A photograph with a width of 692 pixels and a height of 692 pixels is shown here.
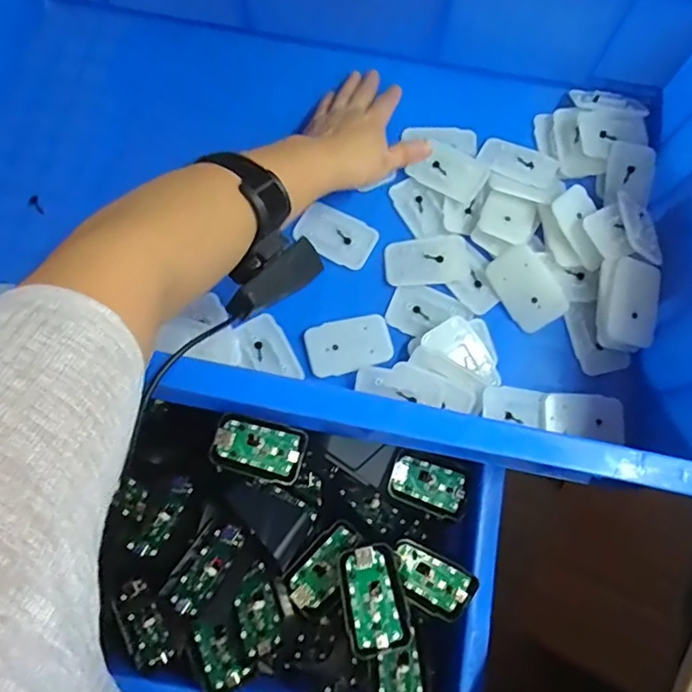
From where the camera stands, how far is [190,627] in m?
0.399

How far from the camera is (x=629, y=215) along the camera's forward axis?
441 mm

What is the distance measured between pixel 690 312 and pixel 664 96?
213 millimetres

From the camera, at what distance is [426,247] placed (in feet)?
1.529

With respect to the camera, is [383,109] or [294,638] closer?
[294,638]

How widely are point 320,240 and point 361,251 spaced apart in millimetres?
37

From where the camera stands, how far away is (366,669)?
15.50 inches

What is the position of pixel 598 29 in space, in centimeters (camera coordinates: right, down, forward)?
(21.1, -26.4, 44.8)

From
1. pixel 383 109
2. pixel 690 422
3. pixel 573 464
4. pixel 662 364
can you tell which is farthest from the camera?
pixel 383 109

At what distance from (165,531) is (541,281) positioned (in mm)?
358

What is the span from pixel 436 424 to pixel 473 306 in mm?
181

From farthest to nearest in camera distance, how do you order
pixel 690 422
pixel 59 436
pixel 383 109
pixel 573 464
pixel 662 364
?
pixel 383 109 → pixel 662 364 → pixel 690 422 → pixel 573 464 → pixel 59 436

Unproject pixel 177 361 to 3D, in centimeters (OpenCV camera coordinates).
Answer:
(-9.5, 0.9, 30.3)

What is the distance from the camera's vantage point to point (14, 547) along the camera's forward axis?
16.5 cm

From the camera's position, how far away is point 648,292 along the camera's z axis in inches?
16.88

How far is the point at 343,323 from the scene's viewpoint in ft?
1.478

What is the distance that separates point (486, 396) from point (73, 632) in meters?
0.320

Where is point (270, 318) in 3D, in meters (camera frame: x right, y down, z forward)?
(-0.063, -0.023, 0.453)

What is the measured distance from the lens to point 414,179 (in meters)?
0.482

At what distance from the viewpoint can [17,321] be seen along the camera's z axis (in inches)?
8.31

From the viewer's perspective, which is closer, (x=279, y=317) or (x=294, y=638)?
(x=294, y=638)

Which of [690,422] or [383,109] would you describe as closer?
[690,422]

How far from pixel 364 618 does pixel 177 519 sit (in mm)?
155
